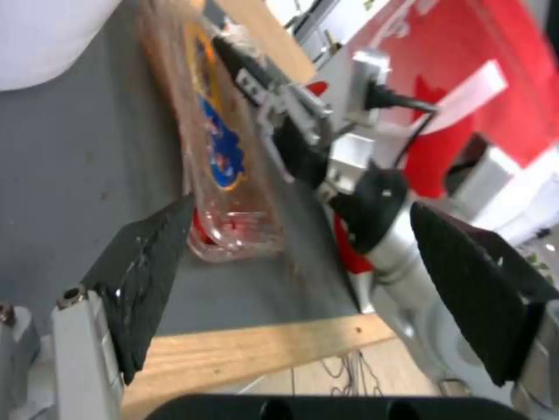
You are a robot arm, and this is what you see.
The spot at pixel x=201, y=357 is at a depth of 18.0 centimeters.
From the lens, the spot at pixel x=457, y=72 is about 28.6 centimeters away.
The distance separating the spot at pixel x=461, y=122 and the spot at pixel x=236, y=275 is roughly 25.9 centimeters.
The distance from the camera to the spot at pixel x=236, y=275 comes out to 23.5 centimeters.
Measured in 3D, the distance from the spot at pixel x=457, y=72 to the spot at pixel x=151, y=137 is 29.7 centimeters.
